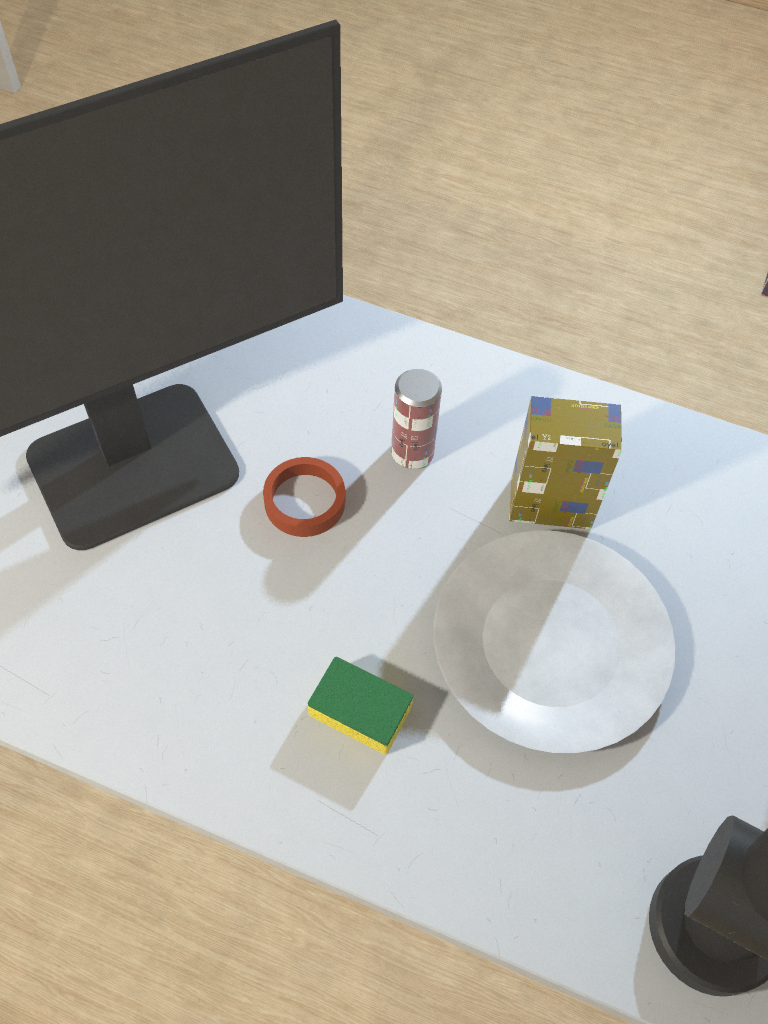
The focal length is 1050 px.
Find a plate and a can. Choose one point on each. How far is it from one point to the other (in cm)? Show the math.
Plate: at (554, 641), depth: about 115.2 cm
Can: at (415, 418), depth: about 117.5 cm
Offset across the image: about 29.1 cm
Depth offset = 117.5 - 115.2 = 2.3 cm
Distance = sqrt(offset across the image^2 + depth offset^2) = sqrt(29.1^2 + 2.3^2) = 29.2 cm
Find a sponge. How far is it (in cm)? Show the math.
Pixel: (360, 705)
Edges: (319, 683), (401, 726)
Apparent size = sqrt((401 - 319)^2 + (726 - 683)^2) = 93 px
True size: about 9.5 cm
Depth = focal length * true size / apparent size = 1050 * 9.5 / 93 = 107.3 cm
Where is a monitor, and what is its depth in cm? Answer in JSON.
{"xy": [161, 265], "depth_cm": 102.3}
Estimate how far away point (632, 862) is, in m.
1.036
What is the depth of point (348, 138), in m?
2.877
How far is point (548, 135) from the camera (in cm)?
290.5
